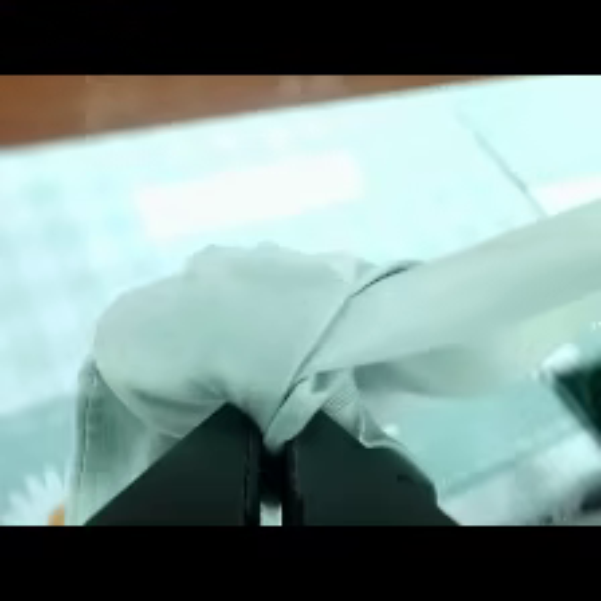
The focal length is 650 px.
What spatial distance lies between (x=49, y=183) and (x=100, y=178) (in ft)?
0.207

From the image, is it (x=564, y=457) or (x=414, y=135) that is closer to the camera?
(x=564, y=457)

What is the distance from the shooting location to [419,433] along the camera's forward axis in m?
0.741

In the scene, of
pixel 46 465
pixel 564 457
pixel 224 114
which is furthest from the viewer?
pixel 224 114

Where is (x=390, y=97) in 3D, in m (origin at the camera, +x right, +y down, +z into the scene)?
(0.186, -0.358, 1.082)

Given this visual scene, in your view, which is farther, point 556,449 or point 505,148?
point 505,148

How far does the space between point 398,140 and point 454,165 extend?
9.8 centimetres

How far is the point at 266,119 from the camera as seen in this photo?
0.974 meters

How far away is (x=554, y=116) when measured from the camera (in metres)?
1.180

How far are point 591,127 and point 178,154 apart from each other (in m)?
0.788

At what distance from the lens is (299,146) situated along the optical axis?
960 millimetres

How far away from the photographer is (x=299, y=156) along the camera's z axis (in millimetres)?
946

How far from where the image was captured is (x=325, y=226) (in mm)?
881

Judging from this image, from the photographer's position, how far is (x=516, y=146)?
3.608ft

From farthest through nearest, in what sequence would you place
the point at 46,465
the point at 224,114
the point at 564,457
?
the point at 224,114, the point at 564,457, the point at 46,465

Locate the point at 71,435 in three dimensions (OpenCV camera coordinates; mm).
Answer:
(-206, 124, 636)

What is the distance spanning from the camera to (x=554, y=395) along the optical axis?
823 millimetres

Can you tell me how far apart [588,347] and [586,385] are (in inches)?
2.55

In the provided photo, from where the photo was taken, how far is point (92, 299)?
2.386 feet

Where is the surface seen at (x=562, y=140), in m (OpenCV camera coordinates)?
(0.502, -0.302, 1.144)

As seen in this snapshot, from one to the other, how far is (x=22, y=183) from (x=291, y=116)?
41.4cm

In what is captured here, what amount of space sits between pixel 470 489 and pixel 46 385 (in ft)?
1.547
